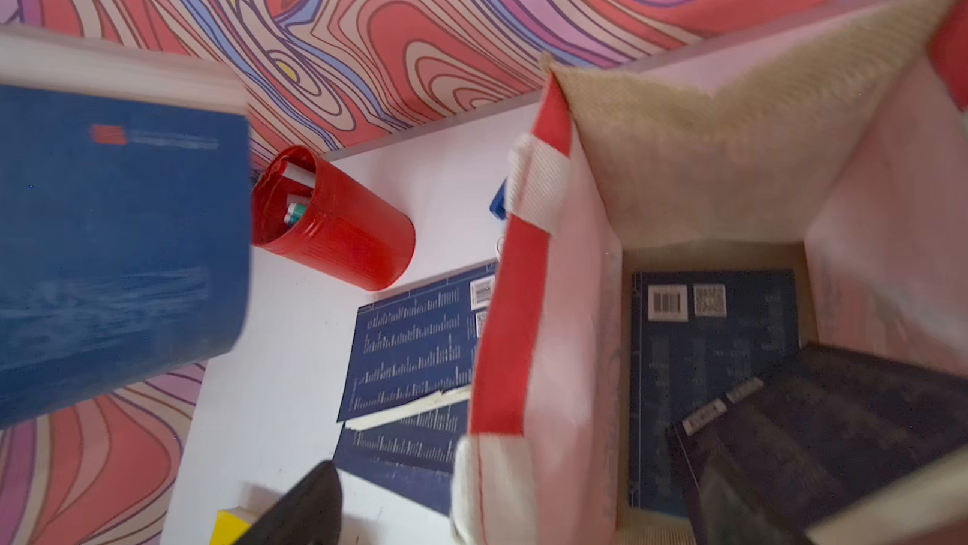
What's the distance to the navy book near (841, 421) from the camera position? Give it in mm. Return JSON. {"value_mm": 194}
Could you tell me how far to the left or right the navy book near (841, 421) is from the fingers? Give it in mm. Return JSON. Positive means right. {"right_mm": 152}
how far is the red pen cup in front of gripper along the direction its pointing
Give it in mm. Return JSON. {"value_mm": 341}
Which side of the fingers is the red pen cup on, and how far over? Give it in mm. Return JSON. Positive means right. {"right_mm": -192}
